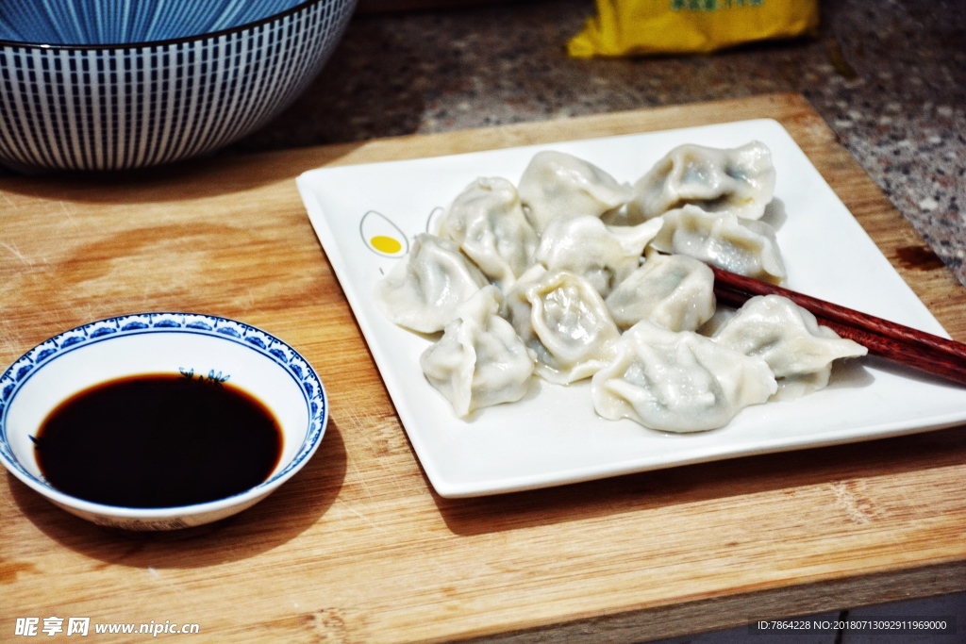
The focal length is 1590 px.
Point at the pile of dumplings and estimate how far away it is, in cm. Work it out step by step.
Location: (610, 292)
Edges: (383, 281), (866, 351)
Apparent span = √((866 − 383)² + (351 − 281)²) = 488 px
Actual span ≈ 18.5 cm
Distance = focal length × actual span ÷ apparent span = 1590 × 18.5 ÷ 488 = 60.3 cm
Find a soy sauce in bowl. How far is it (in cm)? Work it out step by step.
Location: (158, 441)
Edges: (37, 447), (280, 437)
Apparent span = √((280 − 37)² + (447 − 437)²) = 243 px
Actual span ≈ 8.1 cm
Distance = focal length × actual span ÷ apparent span = 1590 × 8.1 ÷ 243 = 53.0 cm
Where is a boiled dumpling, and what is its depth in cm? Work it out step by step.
Location: (677, 381)
Edges: (594, 377), (775, 386)
Apparent span = √((775 − 594)² + (386 − 377)²) = 181 px
Actual span ≈ 6.5 cm
Distance = focal length × actual span ÷ apparent span = 1590 × 6.5 ÷ 181 = 57.1 cm
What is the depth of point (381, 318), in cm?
59.9
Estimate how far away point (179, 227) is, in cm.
65.6
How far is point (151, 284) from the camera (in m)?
0.622
